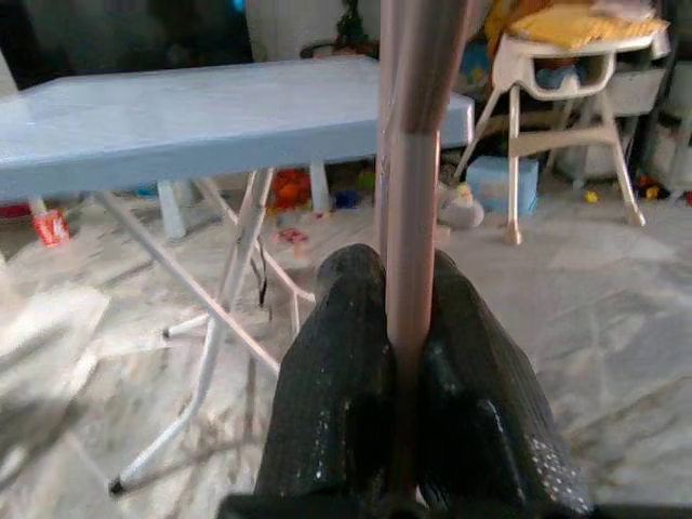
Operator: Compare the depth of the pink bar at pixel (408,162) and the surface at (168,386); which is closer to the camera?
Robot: the pink bar at pixel (408,162)
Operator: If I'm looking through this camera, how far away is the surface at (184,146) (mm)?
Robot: 441 mm
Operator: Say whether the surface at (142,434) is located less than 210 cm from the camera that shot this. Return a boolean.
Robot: true
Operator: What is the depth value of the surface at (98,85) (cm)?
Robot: 81.1 cm
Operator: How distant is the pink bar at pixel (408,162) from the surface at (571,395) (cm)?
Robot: 113.5 cm
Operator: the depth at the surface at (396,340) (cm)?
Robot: 6.5 cm
